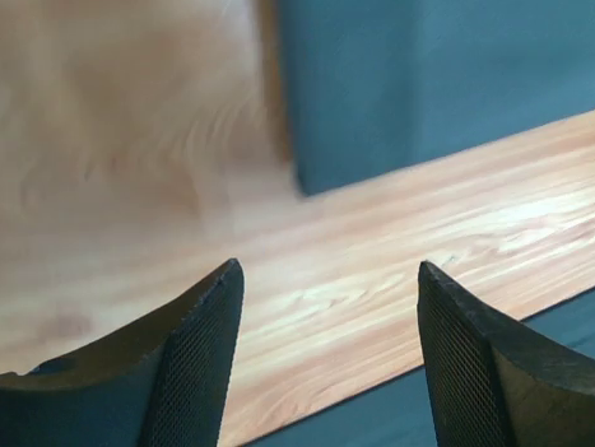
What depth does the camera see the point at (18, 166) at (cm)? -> 12.6 cm
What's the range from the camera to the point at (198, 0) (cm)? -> 11.8 cm
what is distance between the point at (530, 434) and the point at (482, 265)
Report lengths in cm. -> 18.9 cm
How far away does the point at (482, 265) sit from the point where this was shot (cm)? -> 24.1 cm
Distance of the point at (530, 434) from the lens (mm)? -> 62 mm
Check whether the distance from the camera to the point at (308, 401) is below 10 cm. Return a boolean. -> false
